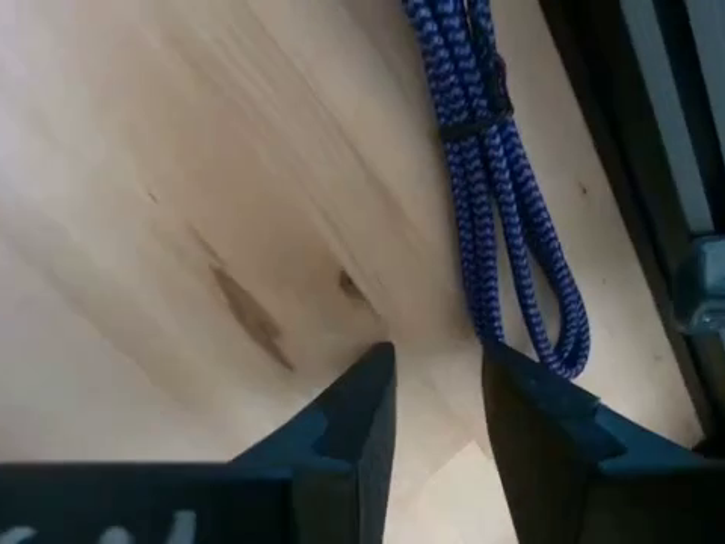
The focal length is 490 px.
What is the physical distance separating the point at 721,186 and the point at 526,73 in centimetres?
5.0

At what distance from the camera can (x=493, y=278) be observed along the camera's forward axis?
0.104 m

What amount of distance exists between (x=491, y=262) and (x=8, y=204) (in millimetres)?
87

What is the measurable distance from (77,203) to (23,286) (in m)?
0.017

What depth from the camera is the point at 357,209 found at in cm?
10.1

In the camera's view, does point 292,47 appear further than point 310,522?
Yes

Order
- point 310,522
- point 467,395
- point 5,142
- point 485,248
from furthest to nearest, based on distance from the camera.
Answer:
point 467,395 → point 485,248 → point 5,142 → point 310,522

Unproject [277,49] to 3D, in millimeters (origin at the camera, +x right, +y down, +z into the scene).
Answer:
(-15, -40, 89)

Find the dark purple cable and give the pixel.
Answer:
(500, 197)

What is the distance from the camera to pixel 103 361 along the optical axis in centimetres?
9.5

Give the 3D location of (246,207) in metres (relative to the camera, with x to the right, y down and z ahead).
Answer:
(-0.022, -0.012, 0.095)

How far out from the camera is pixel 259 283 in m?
0.100

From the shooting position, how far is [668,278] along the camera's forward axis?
0.120m

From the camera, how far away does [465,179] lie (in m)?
0.096

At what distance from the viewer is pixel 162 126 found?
8.7 cm

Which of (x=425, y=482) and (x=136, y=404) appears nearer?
(x=136, y=404)

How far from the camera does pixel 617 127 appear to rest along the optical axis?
0.103m
